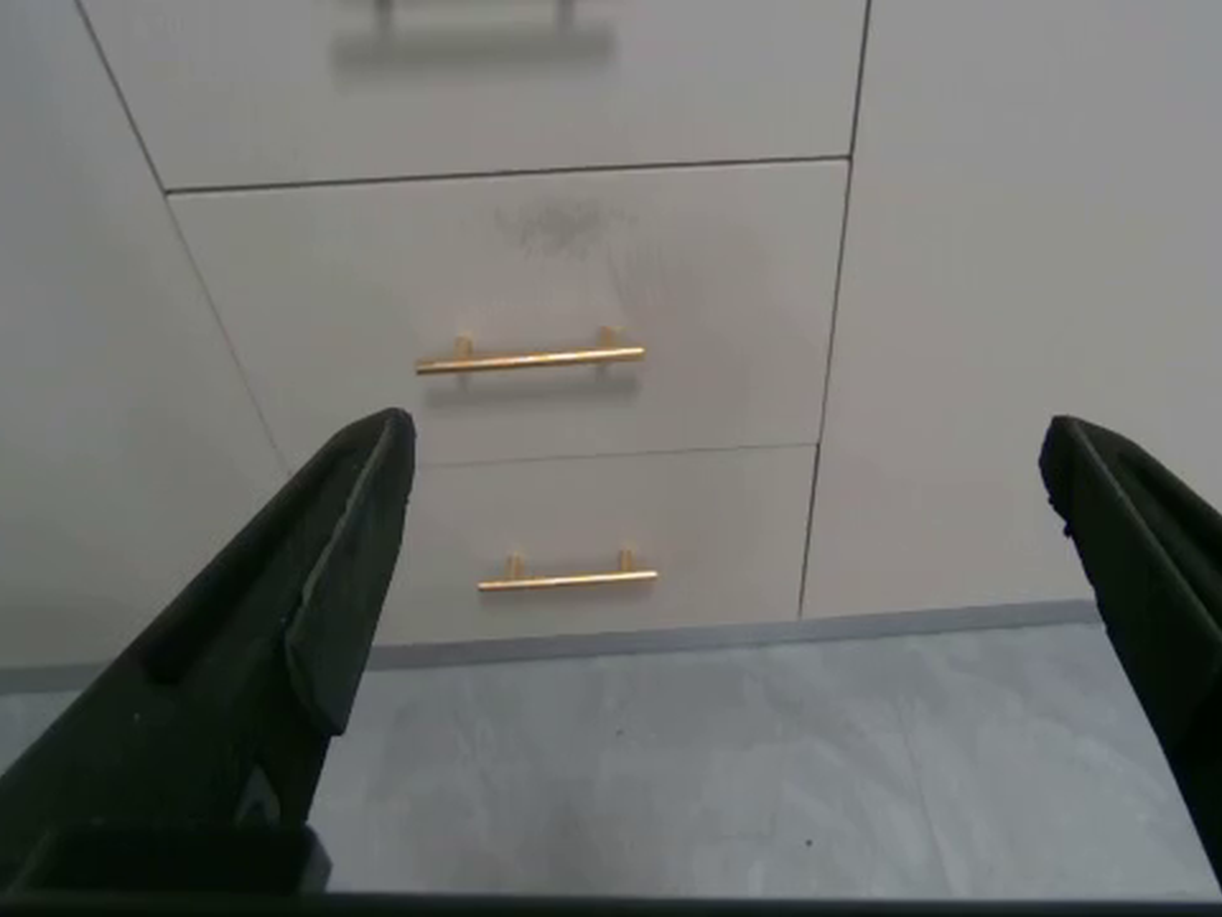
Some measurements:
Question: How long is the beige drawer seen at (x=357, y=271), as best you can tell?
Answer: 41.8 cm

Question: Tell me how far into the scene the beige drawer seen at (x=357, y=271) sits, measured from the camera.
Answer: 54.4 cm

